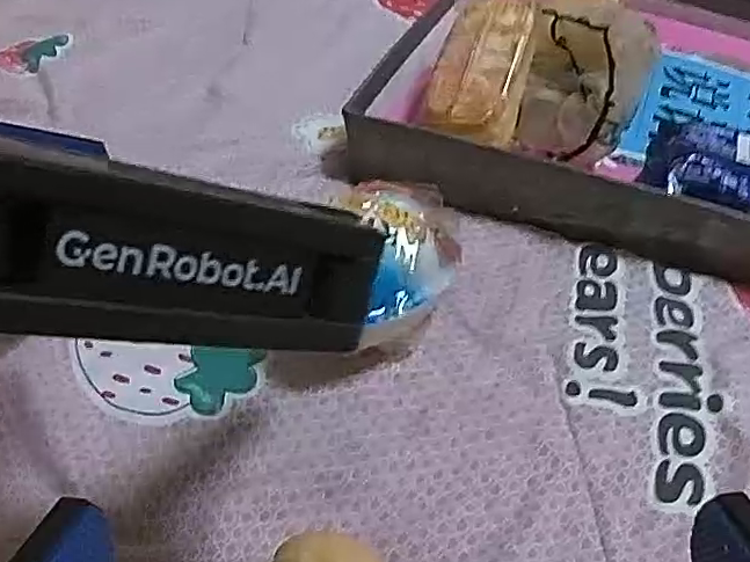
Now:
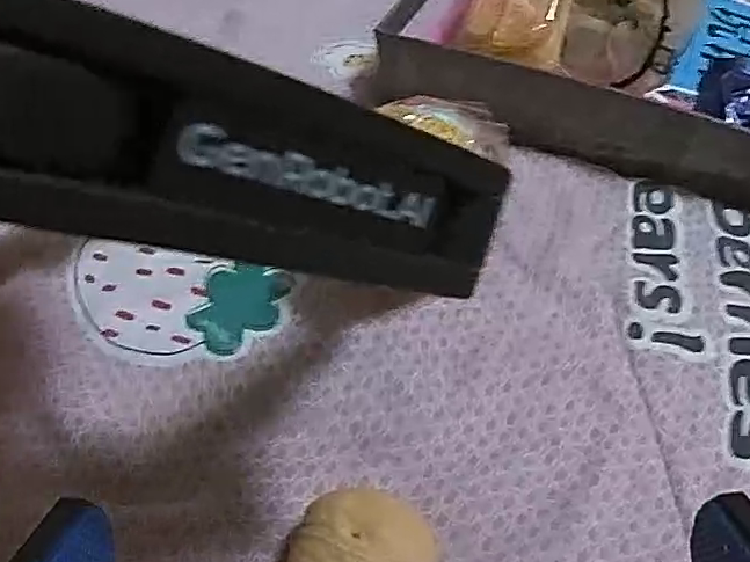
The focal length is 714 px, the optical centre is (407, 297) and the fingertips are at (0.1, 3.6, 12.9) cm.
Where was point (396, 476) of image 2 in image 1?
[355, 520]
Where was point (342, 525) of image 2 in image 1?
out of view
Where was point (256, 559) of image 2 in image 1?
out of view
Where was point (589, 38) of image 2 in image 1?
[544, 109]
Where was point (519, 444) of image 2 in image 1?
[463, 492]
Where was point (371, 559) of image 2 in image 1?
out of view
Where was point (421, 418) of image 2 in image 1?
[377, 470]
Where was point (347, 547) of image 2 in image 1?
out of view
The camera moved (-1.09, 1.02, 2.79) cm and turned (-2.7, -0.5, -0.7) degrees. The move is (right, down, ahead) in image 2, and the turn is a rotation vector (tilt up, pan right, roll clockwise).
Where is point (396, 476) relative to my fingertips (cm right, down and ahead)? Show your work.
Same point in image 1: (355, 520)
Lens distortion: small
Without the rotation = (355, 520) rotated by (2.7, 0.5, 0.7) degrees = (359, 483)
Shift in x = 359 - 396 = -37 px
Pixels from centre = 359 - 407 = -48 px
Depth = (focal length × move right - pixels from centre × move ahead) / shift = (714 × (-1.09) - (-48) × 2.79) / (-37) = (-778.26 - (-133.92)) / (-37) = -644.34 / (-37) = 17.4 cm
Right of the camera = (x - centre x) × depth / focal length = (396 - 407) × 17.4 / 714 = -0.3 cm
Down from the camera = (y - centre y) × depth / focal length = (476 - 297) × 17.4 / 714 = 4.4 cm
From the fingertips = (right, down, depth) - fingertips = (-0.3, 4.4, 17.4) - (0.1, 3.6, 12.9) = (-0.4, 0.8, 4.5) cm
Between the fingers? no
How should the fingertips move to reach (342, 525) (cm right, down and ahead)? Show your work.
Same point in image 1: out of view, so can't triangulate
Depth by eye ≈ 14.3 cm
Right of the camera ≈ -1.4 cm
Down from the camera ≈ 4.8 cm
From the fingertips = (right, down, depth) - fingertips = (-1.4, 4.8, 14.3) - (0.1, 3.6, 12.9) = (-1.5, 1.2, 1.4) cm
Between the fingers? maybe
